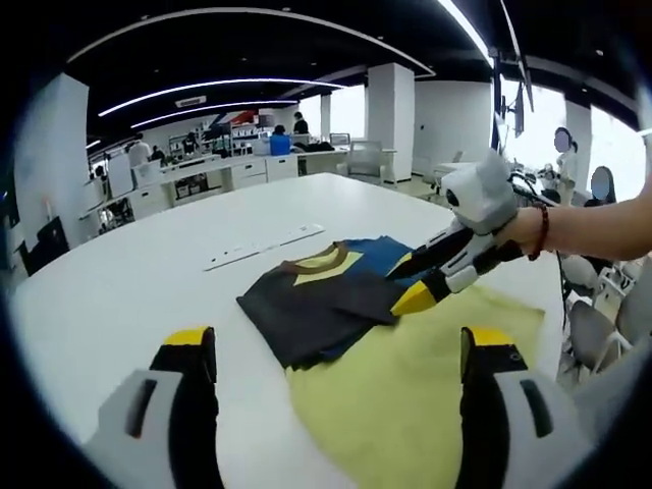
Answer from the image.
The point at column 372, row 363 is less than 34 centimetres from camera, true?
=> yes
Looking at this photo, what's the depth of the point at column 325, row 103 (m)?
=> around 5.681 metres
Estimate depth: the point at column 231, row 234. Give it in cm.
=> around 50.0 centimetres
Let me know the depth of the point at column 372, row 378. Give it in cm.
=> around 19.3 centimetres
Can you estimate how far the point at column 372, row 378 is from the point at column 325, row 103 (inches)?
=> around 275.4 inches
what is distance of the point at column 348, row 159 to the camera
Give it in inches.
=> around 110.2 inches
